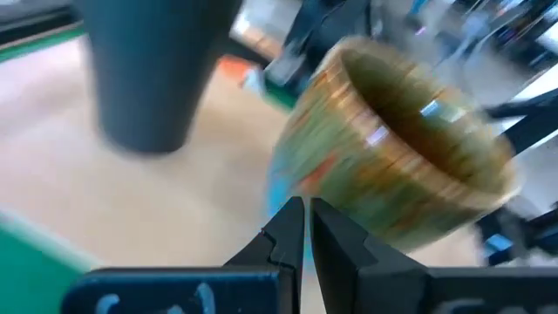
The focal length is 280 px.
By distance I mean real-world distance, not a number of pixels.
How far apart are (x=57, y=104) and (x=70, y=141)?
1.26 inches

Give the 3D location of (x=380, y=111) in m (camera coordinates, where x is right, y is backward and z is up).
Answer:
(0.059, -0.168, 0.029)

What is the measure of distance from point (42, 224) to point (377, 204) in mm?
159

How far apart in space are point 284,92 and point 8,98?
41.9 cm

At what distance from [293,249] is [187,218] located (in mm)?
124

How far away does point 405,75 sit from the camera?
0.15 meters

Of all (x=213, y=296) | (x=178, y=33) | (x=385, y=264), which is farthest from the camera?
(x=178, y=33)

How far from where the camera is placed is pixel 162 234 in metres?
0.16

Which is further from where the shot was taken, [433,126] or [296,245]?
[433,126]

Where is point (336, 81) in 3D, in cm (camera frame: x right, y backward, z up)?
(2.0, -10.5, 2.9)

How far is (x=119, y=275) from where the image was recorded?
34 mm

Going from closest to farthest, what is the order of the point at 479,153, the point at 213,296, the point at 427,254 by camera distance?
the point at 213,296 → the point at 479,153 → the point at 427,254

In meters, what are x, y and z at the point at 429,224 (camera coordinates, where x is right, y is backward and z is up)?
(0.053, -0.100, -0.023)

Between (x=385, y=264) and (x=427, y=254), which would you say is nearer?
(x=385, y=264)

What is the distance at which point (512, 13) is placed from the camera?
2.95 metres

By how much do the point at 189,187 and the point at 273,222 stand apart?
0.12m

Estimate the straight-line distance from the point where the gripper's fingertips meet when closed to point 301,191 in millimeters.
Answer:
12

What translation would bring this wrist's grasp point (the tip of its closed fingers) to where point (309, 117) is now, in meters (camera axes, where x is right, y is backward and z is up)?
(0.001, -0.005, 0.036)

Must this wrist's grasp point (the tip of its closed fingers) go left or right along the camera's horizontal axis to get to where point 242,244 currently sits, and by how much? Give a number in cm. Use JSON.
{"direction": "left", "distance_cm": 3.4}

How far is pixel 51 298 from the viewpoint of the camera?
0.416 ft

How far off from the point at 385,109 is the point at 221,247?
128 mm

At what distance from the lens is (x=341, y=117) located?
9.8cm

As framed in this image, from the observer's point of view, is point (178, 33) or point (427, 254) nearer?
point (178, 33)

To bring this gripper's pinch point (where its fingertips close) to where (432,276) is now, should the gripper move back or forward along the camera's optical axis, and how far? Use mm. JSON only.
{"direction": "back", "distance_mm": 75}

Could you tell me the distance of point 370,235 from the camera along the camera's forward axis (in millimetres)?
73

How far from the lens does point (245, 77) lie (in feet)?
1.68

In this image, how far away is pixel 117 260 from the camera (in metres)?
0.14
